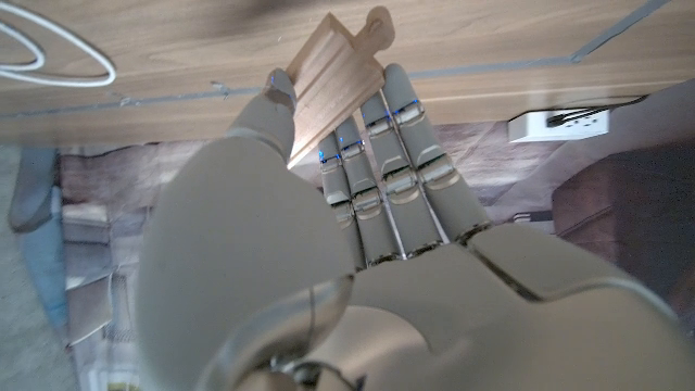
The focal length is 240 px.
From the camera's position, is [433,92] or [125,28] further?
[433,92]

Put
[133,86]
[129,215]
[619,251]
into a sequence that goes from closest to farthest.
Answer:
[133,86]
[619,251]
[129,215]

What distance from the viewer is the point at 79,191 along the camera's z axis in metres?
0.74

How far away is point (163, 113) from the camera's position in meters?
0.45

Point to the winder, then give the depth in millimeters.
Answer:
(338, 66), 117 millimeters

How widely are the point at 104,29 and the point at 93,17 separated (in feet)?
0.05

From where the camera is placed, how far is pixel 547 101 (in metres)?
0.43

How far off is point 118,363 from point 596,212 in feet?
4.39

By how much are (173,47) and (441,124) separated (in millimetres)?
509

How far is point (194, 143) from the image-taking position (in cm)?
66.4

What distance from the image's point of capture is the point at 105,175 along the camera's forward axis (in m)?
0.75

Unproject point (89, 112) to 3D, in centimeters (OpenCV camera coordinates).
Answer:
(-45.2, -14.7, 43.2)

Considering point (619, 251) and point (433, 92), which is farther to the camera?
point (619, 251)

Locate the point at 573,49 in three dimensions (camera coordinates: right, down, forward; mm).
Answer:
(258, -156, 269)

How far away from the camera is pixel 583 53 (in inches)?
10.93

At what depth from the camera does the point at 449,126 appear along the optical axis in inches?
22.18

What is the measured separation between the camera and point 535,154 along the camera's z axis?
0.54 metres

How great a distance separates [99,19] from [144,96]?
0.604 ft
